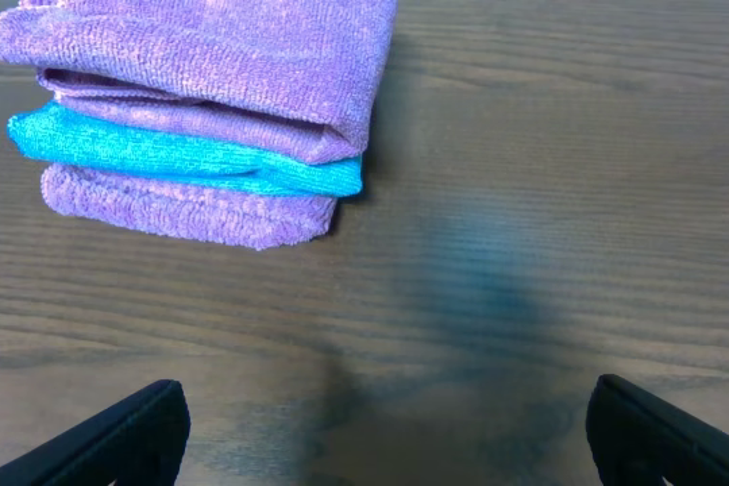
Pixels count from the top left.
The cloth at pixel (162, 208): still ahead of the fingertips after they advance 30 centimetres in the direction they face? no
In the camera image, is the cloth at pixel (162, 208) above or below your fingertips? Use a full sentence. In the camera image, the cloth at pixel (162, 208) is above the fingertips.
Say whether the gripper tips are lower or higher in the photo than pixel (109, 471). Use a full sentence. The gripper tips are higher in the photo.
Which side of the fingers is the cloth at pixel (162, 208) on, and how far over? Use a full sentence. To line the gripper up with the cloth at pixel (162, 208), it needs to move 10.7 centimetres left.
